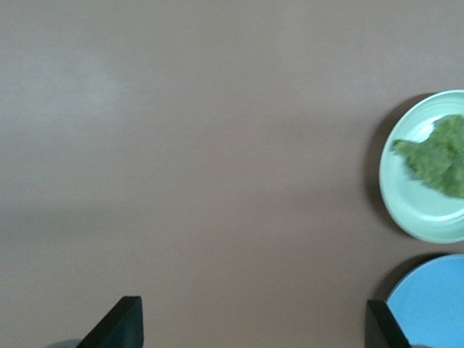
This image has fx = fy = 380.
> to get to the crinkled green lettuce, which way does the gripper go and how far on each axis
Right 0.239 meters, up 0.051 meters, forward 0.333 meters
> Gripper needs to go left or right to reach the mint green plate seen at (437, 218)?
Right
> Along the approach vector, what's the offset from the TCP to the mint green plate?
0.337 meters
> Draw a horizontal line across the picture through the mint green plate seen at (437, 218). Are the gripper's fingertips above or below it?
Below
